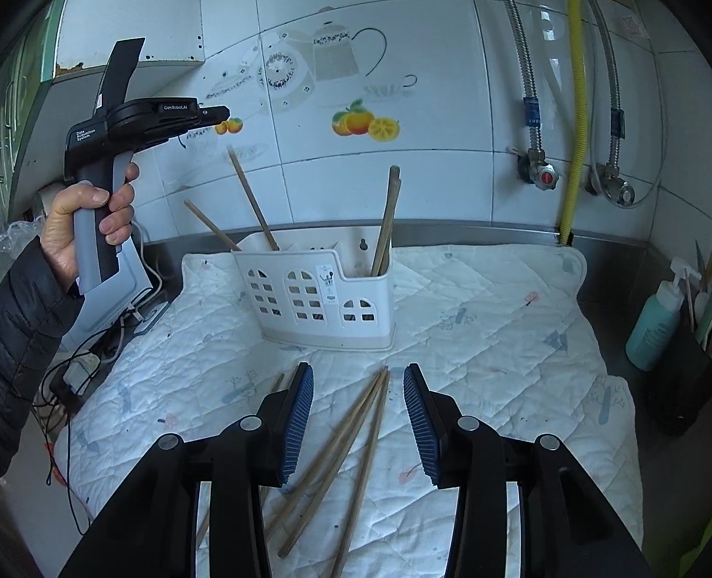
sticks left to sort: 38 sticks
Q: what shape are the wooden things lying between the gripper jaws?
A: they're long, thin, straight sticks.
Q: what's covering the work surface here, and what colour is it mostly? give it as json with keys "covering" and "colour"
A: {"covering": "quilted mat", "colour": "white"}
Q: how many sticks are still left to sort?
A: there are 38 sticks left to sort.
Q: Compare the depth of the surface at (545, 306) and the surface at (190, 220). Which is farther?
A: The surface at (190, 220) is further away.
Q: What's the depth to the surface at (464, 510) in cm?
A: Roughly 4.5 centimetres.
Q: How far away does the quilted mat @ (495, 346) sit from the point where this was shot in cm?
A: Depth: 32.8 centimetres.
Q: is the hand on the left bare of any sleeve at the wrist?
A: no, there's a dark puffy sleeve coming down to the wrist.
